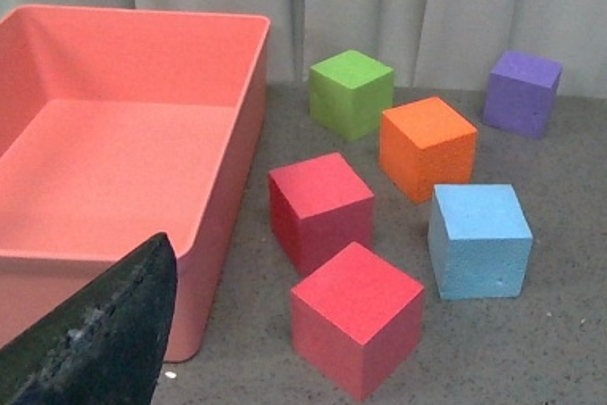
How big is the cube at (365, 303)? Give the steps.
Real size ≈ 7.9 cm
Endpoints: (315, 365), (395, 268)
Apparent size = √((395 − 315)² + (365 − 268)²) = 126 px
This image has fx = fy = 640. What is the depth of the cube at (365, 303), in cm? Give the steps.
Distance from the camera = focal length × real size ÷ apparent size = 640 × 7.9 ÷ 126 = 40.1 cm
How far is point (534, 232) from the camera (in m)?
0.53
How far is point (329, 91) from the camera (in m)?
0.62
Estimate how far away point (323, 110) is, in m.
0.64
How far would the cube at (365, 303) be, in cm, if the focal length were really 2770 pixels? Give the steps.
Distance from the camera = focal length × real size ÷ apparent size = 2770 × 7.9 ÷ 126 = 173.7 cm
